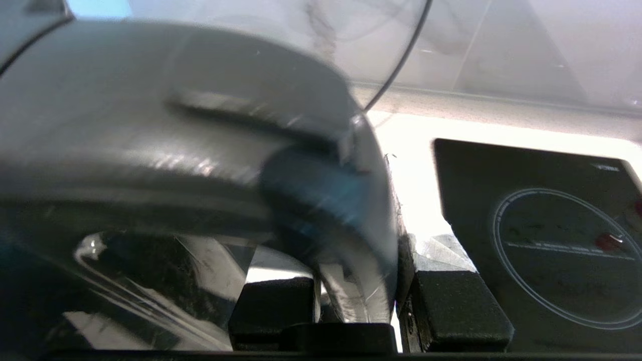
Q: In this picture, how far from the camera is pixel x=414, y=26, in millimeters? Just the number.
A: 400
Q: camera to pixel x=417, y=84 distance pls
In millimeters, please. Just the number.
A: 464
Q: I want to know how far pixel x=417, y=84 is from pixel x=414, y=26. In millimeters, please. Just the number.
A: 86
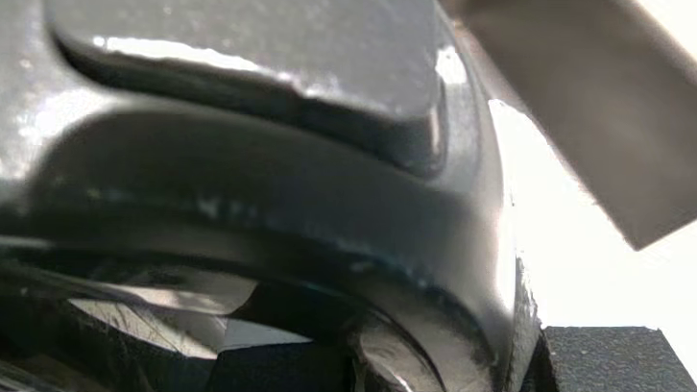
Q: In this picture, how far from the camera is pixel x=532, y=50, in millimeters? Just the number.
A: 579
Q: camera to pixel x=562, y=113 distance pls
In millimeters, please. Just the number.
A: 578
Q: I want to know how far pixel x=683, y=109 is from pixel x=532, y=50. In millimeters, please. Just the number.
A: 153
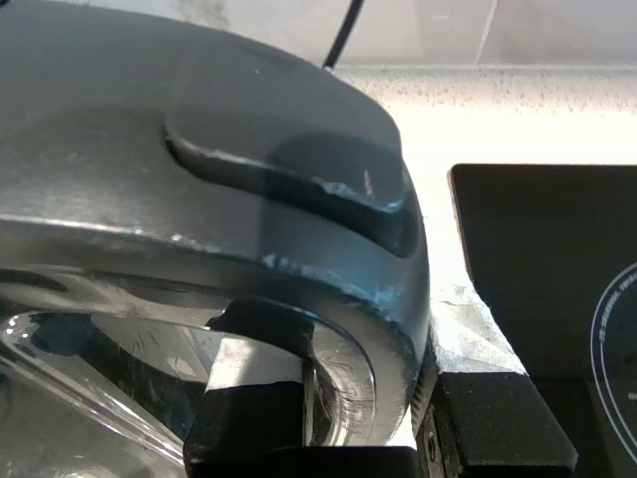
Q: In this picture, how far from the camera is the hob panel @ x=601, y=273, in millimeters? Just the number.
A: 332
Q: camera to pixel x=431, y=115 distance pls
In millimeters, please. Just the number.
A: 400
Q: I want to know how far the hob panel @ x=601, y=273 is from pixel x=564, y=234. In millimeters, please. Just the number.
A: 38
